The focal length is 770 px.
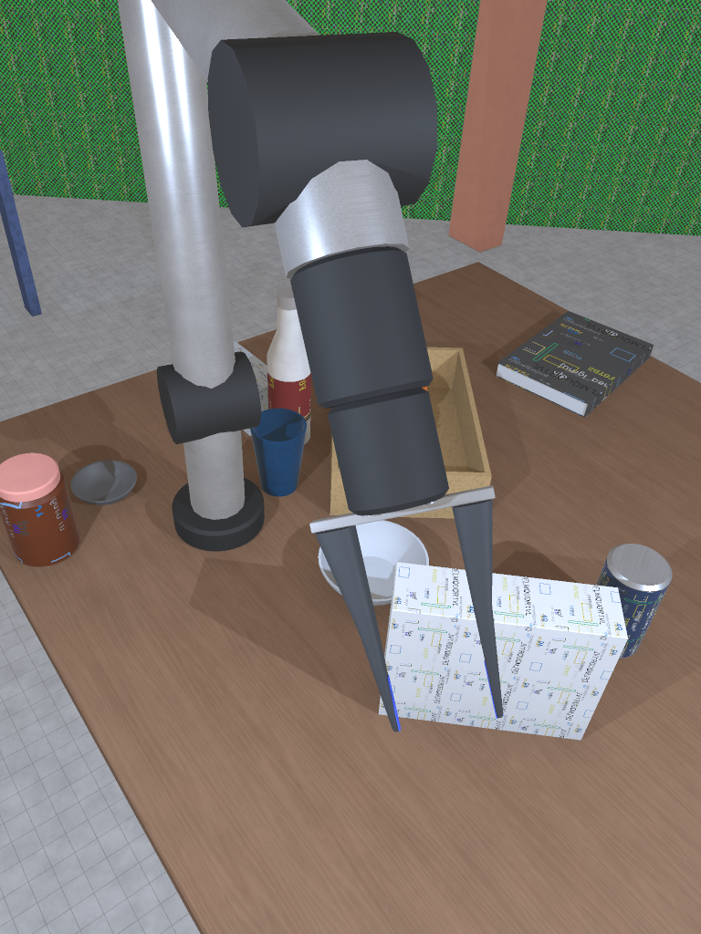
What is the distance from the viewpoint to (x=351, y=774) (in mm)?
732

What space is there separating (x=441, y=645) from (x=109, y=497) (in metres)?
0.513

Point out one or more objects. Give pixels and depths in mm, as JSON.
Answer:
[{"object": "bottle", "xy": [289, 362], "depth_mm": 1007}, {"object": "box", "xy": [535, 650], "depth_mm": 686}]

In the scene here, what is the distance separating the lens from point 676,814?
0.718 metres

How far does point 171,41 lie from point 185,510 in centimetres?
51.3

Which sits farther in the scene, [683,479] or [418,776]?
[683,479]

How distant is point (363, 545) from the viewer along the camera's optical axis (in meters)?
0.943

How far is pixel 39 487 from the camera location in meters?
0.839

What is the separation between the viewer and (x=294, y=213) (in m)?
0.379

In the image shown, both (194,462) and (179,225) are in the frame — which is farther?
(194,462)

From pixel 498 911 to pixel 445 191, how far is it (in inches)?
150.63

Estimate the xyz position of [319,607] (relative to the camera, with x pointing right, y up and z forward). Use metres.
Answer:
(-0.036, -0.163, 0.883)

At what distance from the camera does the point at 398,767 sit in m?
0.740

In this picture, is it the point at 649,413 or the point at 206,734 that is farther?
the point at 649,413

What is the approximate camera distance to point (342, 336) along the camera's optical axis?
0.379 m

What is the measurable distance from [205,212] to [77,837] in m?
1.403

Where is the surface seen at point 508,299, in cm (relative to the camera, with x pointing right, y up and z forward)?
(30.4, 32.1, 146.8)

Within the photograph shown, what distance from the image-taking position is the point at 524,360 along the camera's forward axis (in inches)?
49.51
